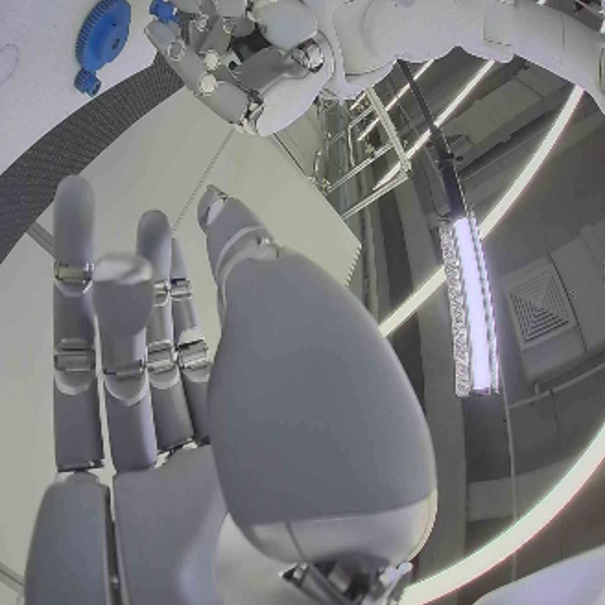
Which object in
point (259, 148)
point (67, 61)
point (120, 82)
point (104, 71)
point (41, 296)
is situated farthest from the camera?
point (259, 148)

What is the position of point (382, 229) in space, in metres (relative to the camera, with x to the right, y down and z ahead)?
(0.825, -0.572, 2.451)

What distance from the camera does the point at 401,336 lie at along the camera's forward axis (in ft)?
6.551

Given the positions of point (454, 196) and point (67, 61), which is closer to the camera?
point (67, 61)

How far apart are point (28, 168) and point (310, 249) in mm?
1110

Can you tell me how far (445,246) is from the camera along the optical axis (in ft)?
2.010

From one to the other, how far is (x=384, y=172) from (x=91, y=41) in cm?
279.3

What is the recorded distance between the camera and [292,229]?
44.85 inches

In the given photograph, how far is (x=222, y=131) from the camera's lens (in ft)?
3.072

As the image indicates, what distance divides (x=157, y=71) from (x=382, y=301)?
2196 mm

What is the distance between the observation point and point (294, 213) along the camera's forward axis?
1.139m

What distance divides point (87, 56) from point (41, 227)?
3.165 ft

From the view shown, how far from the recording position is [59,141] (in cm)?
15.9

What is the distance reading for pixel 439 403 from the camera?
1.689 metres

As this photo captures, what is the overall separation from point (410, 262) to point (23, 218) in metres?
2.442

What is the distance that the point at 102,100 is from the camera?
196 millimetres

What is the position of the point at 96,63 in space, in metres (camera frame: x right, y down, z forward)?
(-0.166, -0.171, 0.123)

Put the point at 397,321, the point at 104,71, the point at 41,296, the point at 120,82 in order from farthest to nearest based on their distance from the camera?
1. the point at 397,321
2. the point at 41,296
3. the point at 120,82
4. the point at 104,71

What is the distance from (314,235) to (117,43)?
1.107 m

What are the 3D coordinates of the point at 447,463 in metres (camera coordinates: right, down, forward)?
(1.063, 0.886, 1.518)

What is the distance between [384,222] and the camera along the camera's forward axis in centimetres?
246.0

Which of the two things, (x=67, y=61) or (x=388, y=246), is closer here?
(x=67, y=61)

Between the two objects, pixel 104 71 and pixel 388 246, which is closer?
pixel 104 71
